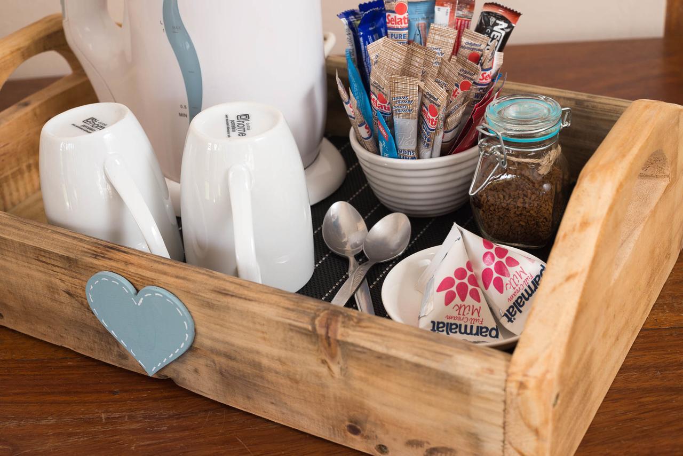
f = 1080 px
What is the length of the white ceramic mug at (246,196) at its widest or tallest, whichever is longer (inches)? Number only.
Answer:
4.4
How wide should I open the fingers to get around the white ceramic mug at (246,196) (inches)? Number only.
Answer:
3.0
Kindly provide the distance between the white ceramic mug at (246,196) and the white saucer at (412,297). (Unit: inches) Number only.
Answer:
4.9
